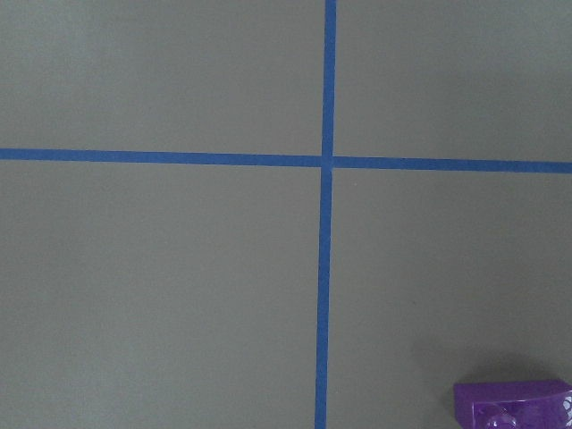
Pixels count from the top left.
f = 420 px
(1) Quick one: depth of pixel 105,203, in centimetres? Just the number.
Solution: 36.7
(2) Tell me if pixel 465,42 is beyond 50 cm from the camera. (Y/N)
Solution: N.
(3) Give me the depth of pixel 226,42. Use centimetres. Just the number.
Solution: 36.6
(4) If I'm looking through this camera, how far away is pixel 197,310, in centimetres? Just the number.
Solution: 36.4
